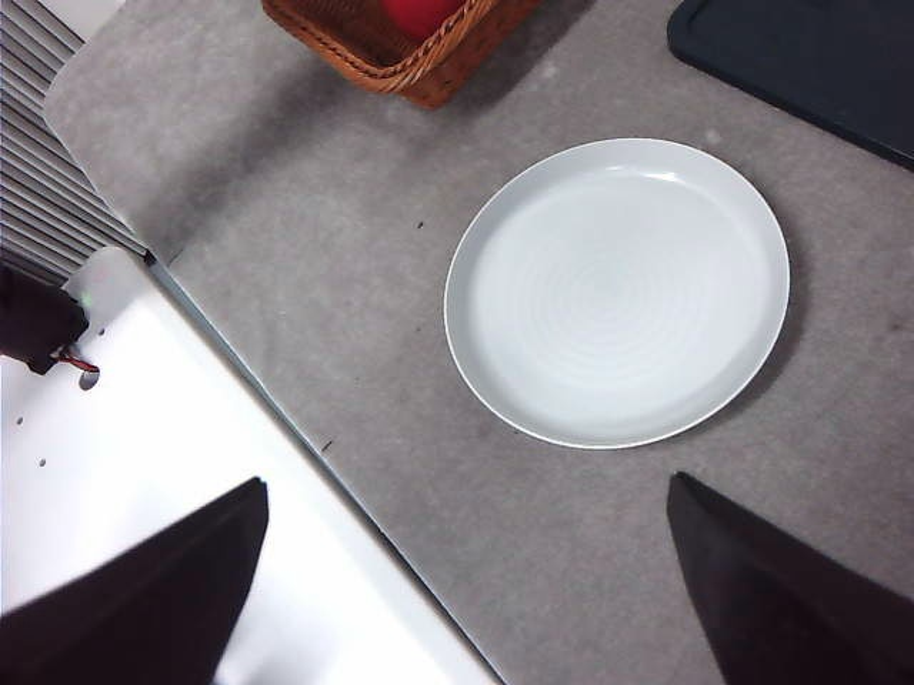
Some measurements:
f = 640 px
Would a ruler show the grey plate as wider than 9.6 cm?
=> yes
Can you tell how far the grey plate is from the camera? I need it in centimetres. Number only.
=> 36.4
